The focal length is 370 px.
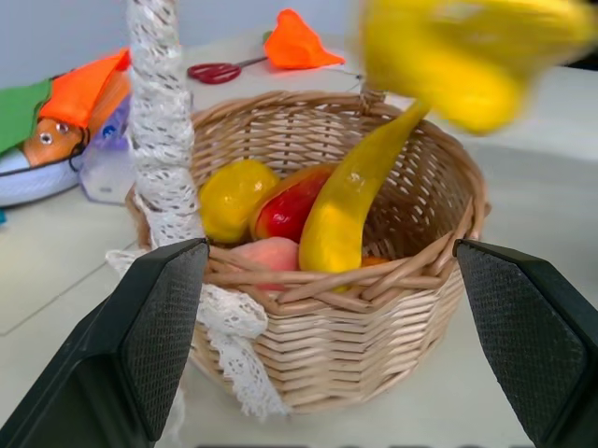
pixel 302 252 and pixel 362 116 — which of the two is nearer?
pixel 302 252

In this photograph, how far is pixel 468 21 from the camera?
11.5 cm

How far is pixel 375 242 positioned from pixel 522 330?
7.92 inches

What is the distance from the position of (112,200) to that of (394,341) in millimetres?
287

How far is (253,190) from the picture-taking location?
0.838 feet

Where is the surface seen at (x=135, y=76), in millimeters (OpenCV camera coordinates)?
(-48, -44, 108)

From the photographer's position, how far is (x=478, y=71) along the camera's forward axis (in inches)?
4.94

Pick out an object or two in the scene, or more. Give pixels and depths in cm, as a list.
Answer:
- ridged yellow fruit [476, 56]: 12.3 cm

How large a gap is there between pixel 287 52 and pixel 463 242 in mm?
603

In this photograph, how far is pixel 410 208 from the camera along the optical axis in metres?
0.26

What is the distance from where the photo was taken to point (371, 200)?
0.22 metres

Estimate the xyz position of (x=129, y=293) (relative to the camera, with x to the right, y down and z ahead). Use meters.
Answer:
(-0.031, 0.013, 0.067)

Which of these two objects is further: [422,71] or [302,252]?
[302,252]

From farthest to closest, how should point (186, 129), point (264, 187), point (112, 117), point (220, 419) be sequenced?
point (112, 117) → point (264, 187) → point (220, 419) → point (186, 129)

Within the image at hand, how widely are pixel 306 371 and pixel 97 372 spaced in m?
0.11

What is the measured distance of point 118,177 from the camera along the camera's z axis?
0.33 meters

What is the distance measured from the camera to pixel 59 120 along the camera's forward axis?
34.1 cm

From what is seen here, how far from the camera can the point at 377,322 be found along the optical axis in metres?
0.15
